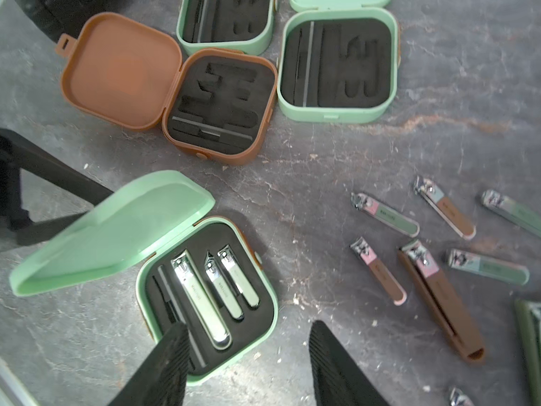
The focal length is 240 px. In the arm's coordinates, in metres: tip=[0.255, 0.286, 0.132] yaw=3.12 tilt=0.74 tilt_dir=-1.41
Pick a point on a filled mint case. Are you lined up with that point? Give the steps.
Filled mint case: at (274, 315)
Spot straight below the gripper: (273, 306)
Gap right in the image ≈ 0.000 m
Gap up in the image ≈ -0.008 m
Image right, in the arm's axes = (cos(yaw), sin(yaw)) = (cos(3.12), sin(3.12)) = (-1.000, 0.022)
Image up, in the arm's axes = (-sin(yaw), cos(yaw)) = (-0.022, -1.000)
Move = gap right × image right + gap up × image up = 0.000 × (-1.000, 0.022) + (-0.008) × (-0.022, -1.000) = (0.000, 0.008) m
Target = tip + move = (0.255, 0.286) + (0.000, 0.008) = (0.255, 0.294) m
Distance to move = √(0.000² + 0.008²) = 0.008 m
Lined up (within 0.02 m)? 0.008 < 0.02, so yes
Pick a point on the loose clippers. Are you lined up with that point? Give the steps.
Loose clippers: at (438, 294)
Spot straight below the gripper: (273, 306)
Gap right in the image ≈ 0.128 m
Gap up in the image ≈ 0.012 m
Image right, in the arm's axes = (cos(yaw), sin(yaw)) = (cos(3.12), sin(3.12)) = (-1.000, 0.022)
Image up, in the arm's axes = (-sin(yaw), cos(yaw)) = (-0.022, -1.000)
Move = gap right × image right + gap up × image up = 0.128 × (-1.000, 0.022) + 0.012 × (-0.022, -1.000) = (-0.128, -0.009) m
Target = tip + move = (0.255, 0.286) + (-0.128, -0.009) = (0.127, 0.277) m
Distance to move = √((-0.128)² + (-0.009)²) = 0.128 m
Lined up (within 0.02 m)? 0.128 ≥ 0.02, so no
